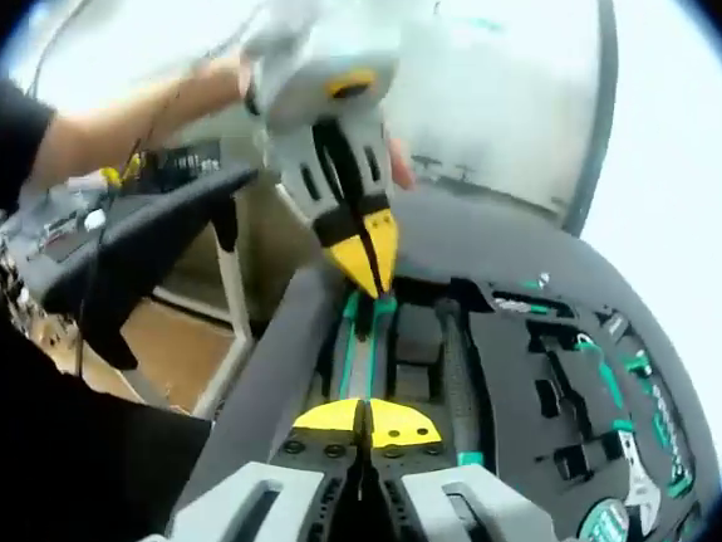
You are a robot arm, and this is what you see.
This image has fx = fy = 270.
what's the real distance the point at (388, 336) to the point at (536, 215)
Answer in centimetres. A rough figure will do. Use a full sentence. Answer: The point at (388, 336) and the point at (536, 215) sit about 77 centimetres from each other.
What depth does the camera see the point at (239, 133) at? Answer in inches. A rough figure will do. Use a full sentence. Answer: From the viewpoint of this photo, the point at (239, 133) is 27 inches away.
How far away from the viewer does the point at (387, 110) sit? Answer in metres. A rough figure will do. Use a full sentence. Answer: The camera sees the point at (387, 110) at a depth of 0.61 metres.
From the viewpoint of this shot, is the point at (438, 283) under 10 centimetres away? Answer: No.
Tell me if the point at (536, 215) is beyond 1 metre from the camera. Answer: No.
